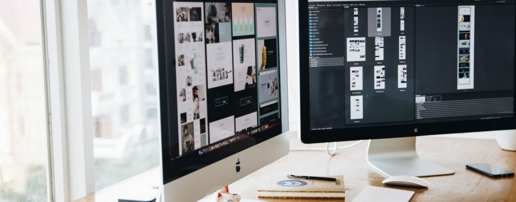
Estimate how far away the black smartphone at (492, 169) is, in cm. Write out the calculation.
Edge pixels: (468, 164), (509, 177)
Physical size across the view ≈ 11.3 cm
Size in pixels = √((509 - 468)² + (177 - 164)²) = 43 px
Focal length ≈ 490 px
Distance from the camera = focal length · physical size / size in pixels = 490 · 11.3 / 43 = 128.8 cm
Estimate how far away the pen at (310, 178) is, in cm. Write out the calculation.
Edge pixels: (287, 176), (339, 179)
Physical size across the view ≈ 12.7 cm
Size in pixels = √((339 - 287)² + (179 - 176)²) = 52 px
Distance from the camera = focal length · physical size / size in pixels = 490 · 12.7 / 52 = 119.7 cm
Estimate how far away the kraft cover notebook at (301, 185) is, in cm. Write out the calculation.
Edge pixels: (257, 187), (345, 187)
Physical size across the view ≈ 19.8 cm
Size in pixels = 345 - 257 = 88 px
Distance from the camera = focal length · physical size / size in pixels = 490 · 19.8 / 88 = 110.2 cm
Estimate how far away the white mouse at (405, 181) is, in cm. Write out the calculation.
Edge pixels: (383, 180), (428, 183)
Physical size across the view ≈ 11.0 cm
Size in pixels = √((428 - 383)² + (183 - 180)²) = 45 px
Distance from the camera = focal length · physical size / size in pixels = 490 · 11.0 / 45 = 119.8 cm
